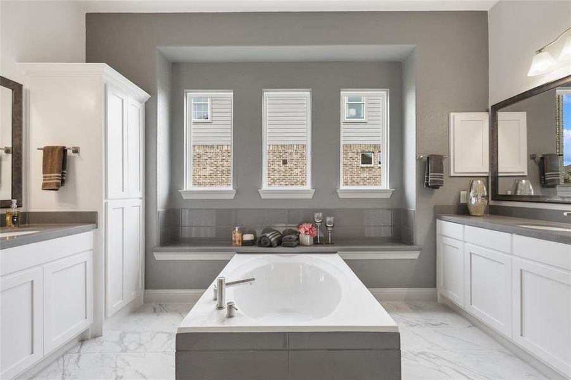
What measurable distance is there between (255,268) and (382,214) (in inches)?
63.8

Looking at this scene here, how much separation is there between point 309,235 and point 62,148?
7.23 feet

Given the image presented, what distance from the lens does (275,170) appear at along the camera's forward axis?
3.53m

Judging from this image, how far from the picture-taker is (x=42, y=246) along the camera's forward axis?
1934 millimetres

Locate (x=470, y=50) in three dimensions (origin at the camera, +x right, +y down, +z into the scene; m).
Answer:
(1.84, -1.39, 3.18)

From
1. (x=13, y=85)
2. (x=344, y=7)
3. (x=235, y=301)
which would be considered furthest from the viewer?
(x=344, y=7)

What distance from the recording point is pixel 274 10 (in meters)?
3.12

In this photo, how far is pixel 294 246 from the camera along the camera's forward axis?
3.13 meters

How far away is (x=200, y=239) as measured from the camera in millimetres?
3479

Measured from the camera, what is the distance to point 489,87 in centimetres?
318

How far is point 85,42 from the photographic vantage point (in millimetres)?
3180

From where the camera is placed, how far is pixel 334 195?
3.47 metres

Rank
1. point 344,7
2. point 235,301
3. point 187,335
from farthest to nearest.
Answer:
point 344,7 > point 235,301 > point 187,335

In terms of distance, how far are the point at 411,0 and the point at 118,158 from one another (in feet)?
9.84

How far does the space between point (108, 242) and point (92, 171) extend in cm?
56

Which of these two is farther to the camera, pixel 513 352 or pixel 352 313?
pixel 513 352

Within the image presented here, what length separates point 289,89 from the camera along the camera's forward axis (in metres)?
3.47

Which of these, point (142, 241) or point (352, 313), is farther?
point (142, 241)

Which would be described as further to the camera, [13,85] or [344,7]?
[344,7]

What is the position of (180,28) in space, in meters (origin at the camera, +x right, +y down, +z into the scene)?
(-1.04, -1.60, 3.16)

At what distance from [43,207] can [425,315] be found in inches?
128

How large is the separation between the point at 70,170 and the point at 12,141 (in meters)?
0.43

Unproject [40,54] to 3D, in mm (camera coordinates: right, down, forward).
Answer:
(-2012, -1114, 2623)
